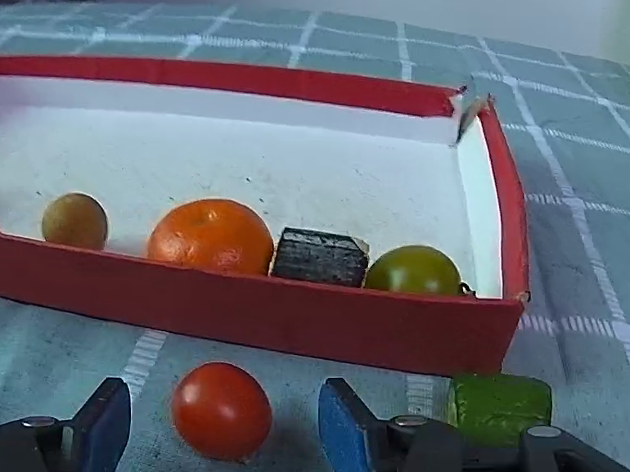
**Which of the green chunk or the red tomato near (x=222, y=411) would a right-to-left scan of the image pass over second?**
The red tomato.

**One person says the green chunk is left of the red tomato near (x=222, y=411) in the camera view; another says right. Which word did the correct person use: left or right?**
Right.

